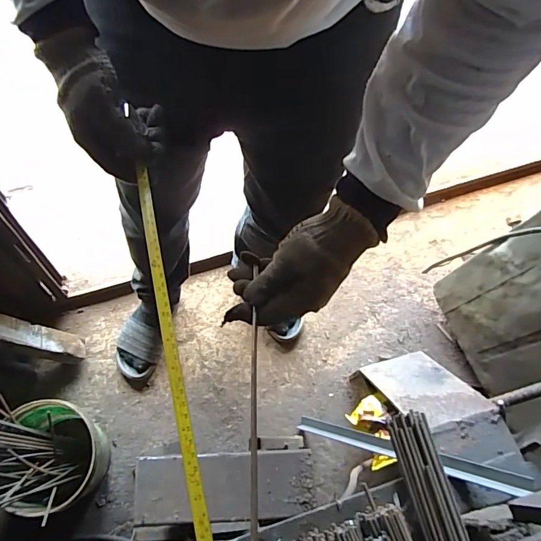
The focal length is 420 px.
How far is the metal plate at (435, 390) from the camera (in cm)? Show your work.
Endpoints: (357, 370), (496, 410)
Actual size ≈ 29.5 cm
Apparent size = sqrt((496 - 357)^2 + (410 - 370)^2) = 145 px
Distance = focal length * actual size / apparent size = 420 * 29.5 / 145 = 85.4 cm
